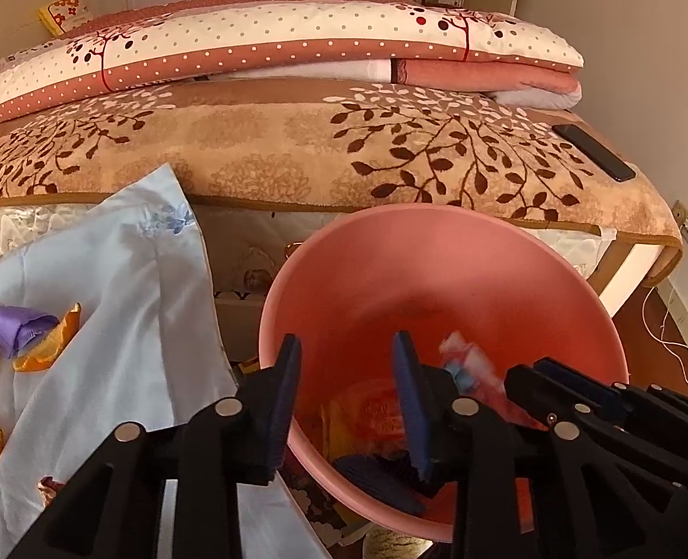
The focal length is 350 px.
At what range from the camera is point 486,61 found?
439 mm

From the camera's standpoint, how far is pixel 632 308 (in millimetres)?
859

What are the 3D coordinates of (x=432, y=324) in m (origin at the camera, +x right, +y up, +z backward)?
(0.084, -0.043, -0.317)

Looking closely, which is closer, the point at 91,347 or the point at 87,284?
the point at 91,347

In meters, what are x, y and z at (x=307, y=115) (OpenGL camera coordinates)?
(-0.045, 0.197, -0.384)

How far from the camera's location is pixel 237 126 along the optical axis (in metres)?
0.364

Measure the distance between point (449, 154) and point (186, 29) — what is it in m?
0.445

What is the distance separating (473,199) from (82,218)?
39.0cm

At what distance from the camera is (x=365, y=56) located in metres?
0.443

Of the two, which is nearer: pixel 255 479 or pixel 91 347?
pixel 255 479

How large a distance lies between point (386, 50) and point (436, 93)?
0.111 metres

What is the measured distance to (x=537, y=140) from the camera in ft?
1.329

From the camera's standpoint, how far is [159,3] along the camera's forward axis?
5.394 feet

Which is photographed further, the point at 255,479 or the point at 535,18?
the point at 535,18

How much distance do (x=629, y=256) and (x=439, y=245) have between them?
381 millimetres

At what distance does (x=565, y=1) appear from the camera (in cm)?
115.0

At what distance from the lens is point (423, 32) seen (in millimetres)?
402
